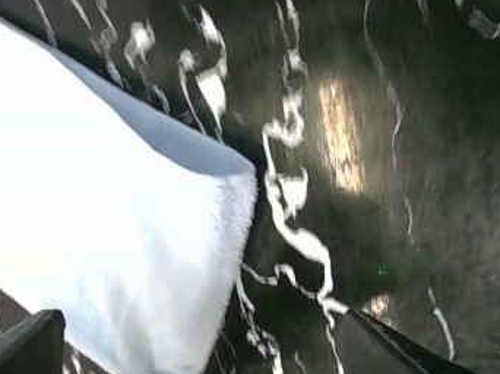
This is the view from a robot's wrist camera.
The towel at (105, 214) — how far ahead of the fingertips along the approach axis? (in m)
0.149 m
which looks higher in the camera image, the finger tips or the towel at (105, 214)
the towel at (105, 214)
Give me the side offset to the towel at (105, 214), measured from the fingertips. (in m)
left by 0.057 m
